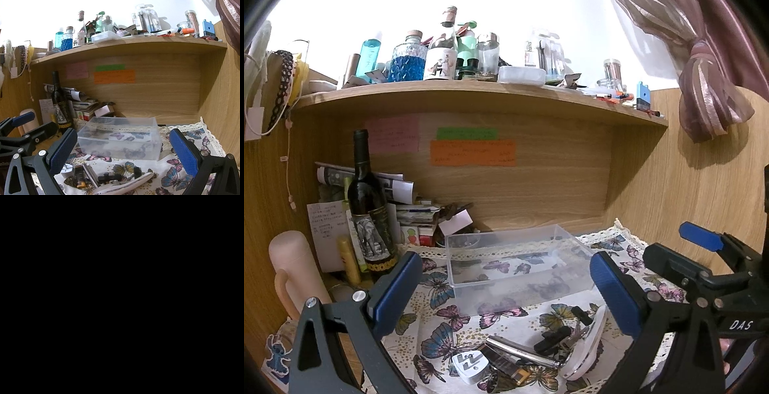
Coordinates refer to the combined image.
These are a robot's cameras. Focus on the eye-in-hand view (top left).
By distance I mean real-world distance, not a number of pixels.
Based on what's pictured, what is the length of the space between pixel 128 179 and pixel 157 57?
465 mm

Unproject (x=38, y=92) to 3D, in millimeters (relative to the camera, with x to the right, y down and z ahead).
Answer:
(-404, -29, 435)

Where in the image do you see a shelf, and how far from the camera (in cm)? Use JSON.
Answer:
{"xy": [126, 43], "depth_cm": 26.3}

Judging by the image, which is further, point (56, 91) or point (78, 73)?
point (78, 73)

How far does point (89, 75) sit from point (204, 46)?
0.51m

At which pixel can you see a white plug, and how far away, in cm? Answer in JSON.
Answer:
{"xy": [67, 171], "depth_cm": 21.4}

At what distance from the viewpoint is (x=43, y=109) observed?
450 mm

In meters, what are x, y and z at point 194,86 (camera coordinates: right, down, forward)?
(0.346, -0.052, 0.422)

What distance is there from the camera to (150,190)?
0.580ft

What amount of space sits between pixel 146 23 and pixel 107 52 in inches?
8.49

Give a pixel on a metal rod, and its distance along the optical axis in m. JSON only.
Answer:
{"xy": [90, 175], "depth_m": 0.222}

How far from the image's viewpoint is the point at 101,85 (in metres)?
0.54

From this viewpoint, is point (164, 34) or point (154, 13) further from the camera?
point (154, 13)

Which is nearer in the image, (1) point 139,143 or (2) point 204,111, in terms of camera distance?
(1) point 139,143

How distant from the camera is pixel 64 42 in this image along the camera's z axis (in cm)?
33.5

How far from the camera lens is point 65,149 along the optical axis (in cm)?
8.0

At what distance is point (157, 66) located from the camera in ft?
1.47

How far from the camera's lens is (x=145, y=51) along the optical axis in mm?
395

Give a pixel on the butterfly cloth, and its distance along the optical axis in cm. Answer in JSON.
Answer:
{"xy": [178, 177], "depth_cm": 19.4}

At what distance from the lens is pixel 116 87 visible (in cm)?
51.9

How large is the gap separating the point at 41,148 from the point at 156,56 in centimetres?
63.5

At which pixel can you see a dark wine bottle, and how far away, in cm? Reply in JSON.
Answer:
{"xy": [61, 109], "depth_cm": 40.0}

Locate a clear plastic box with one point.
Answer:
(120, 139)
